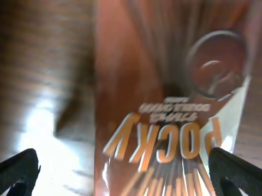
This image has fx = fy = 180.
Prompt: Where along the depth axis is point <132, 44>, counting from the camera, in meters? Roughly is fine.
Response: 0.10m

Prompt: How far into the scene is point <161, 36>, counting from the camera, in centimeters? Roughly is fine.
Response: 10cm

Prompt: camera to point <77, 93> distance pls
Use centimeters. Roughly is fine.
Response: 11cm

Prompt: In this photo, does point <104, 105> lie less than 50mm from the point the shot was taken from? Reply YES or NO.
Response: NO

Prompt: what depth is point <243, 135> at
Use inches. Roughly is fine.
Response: 5in

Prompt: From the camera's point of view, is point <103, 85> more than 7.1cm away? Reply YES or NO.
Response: YES

